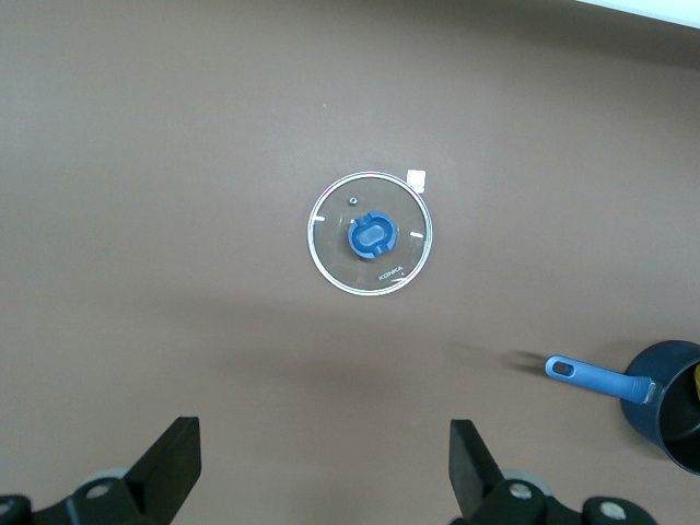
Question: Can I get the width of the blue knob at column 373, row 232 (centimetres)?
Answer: Somewhere near 6.2 cm.

